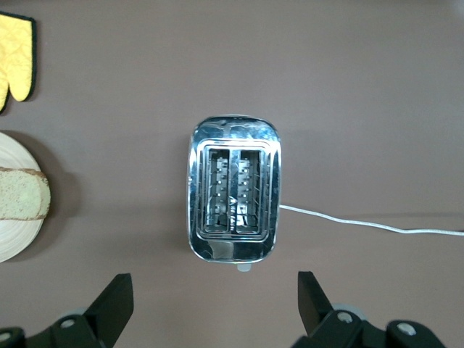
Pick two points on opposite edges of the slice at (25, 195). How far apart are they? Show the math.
True span ≈ 11.0 cm
Edges: (25, 169), (25, 220)
Apparent span = 220 - 169 = 51 px
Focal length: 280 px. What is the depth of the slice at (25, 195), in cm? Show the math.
Depth = focal length * true span / apparent span = 280 * 11.0 / 51 = 60.4 cm
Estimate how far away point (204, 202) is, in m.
0.471
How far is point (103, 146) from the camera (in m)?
0.639
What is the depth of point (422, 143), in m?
0.649
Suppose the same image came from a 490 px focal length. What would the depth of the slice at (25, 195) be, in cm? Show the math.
Depth = focal length * true span / apparent span = 490 * 11.0 / 51 = 105.7 cm
